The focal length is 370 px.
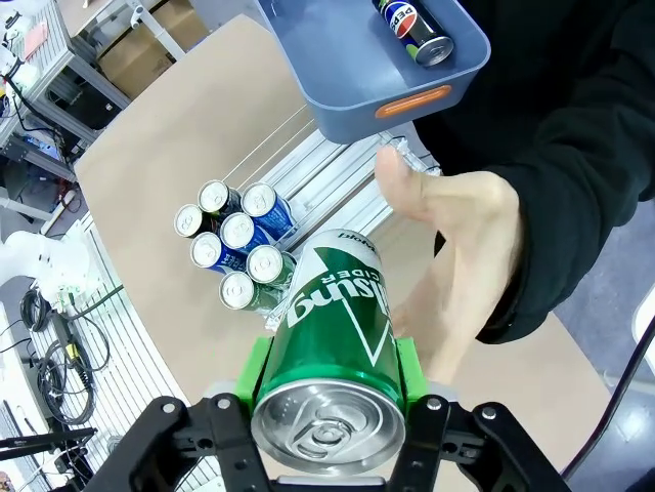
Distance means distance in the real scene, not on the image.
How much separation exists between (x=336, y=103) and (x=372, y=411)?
372 millimetres

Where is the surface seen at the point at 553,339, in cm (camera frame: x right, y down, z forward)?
(37.4, 13.7, 51.6)

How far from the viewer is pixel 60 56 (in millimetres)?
1134

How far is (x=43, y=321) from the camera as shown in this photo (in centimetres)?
87.0

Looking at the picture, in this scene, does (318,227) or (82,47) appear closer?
(318,227)

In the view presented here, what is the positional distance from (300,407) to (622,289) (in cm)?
178.0

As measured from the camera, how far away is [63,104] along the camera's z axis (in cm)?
173.7

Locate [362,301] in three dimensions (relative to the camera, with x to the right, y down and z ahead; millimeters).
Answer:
(13, 17, 134)

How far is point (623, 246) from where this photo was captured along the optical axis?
129.5cm

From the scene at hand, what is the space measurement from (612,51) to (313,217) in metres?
0.517

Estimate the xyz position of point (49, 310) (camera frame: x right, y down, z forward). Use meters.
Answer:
(-0.831, 0.160, 0.878)

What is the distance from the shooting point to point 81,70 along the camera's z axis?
128.3 cm

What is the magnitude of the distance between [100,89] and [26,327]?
3.875ft

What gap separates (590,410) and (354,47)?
2.215ft

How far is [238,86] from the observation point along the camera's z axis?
2.373 ft

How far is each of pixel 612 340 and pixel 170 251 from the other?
5.575 ft

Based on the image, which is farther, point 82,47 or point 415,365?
point 82,47

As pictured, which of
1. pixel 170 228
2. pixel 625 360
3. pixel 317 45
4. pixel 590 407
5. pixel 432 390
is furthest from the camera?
pixel 625 360

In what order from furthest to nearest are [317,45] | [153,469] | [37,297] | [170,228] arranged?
[37,297] → [170,228] → [317,45] → [153,469]

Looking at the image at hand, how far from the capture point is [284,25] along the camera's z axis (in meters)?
0.404

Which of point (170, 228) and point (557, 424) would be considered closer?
point (557, 424)

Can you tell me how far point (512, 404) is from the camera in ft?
1.678

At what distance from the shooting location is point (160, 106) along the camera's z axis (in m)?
0.762
